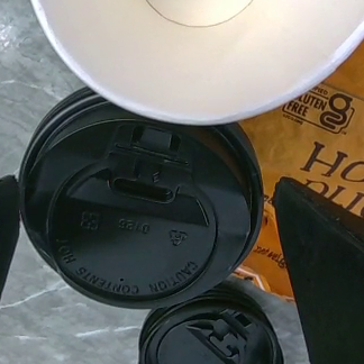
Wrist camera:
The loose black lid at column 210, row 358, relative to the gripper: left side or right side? right
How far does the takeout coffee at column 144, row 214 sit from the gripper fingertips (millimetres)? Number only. 11
